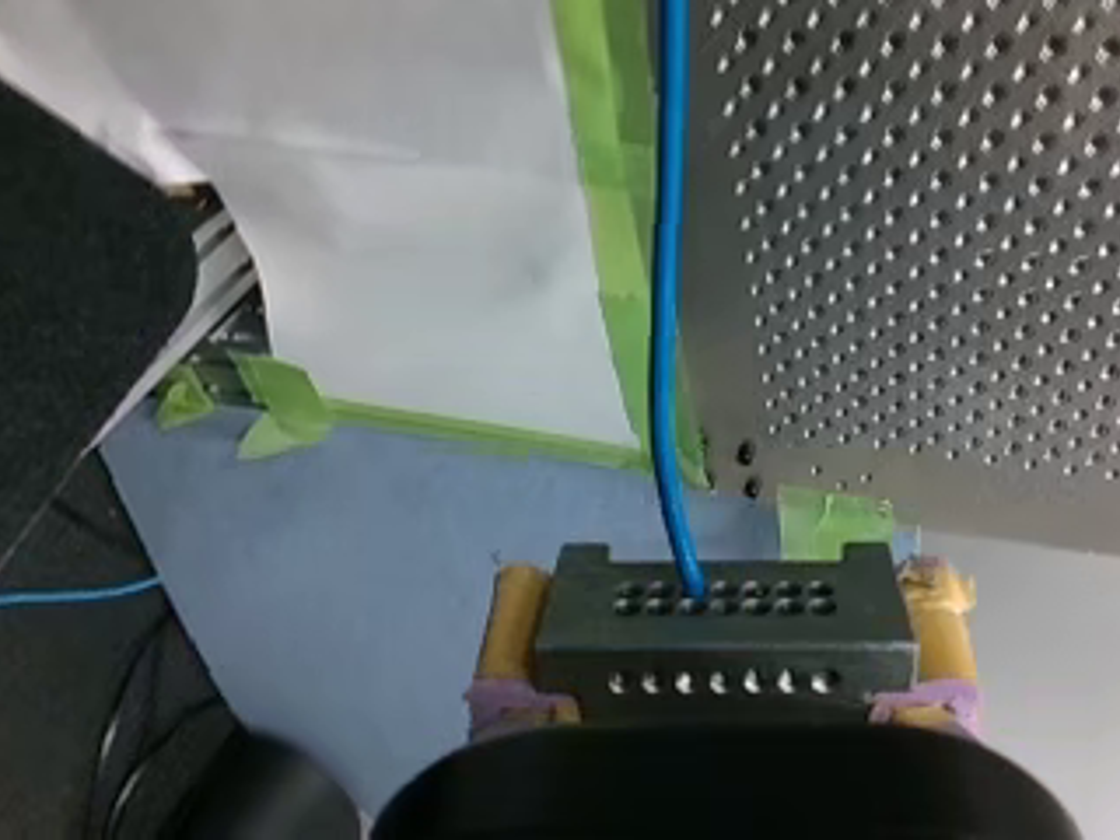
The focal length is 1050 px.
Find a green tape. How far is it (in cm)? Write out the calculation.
Position in the image: (827, 519)
Endpoints: (782, 523), (894, 523)
Apparent size = 894 − 782 = 112 px
Actual size ≈ 7.0 cm
Distance from the camera = focal length × actual size / apparent size = 1050 × 7.0 / 112 = 65.6 cm
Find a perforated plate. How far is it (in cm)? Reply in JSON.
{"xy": [1069, 271], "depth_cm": 46.2}
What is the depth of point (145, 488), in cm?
84.0
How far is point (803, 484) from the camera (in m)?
0.626
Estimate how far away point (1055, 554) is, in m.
0.632
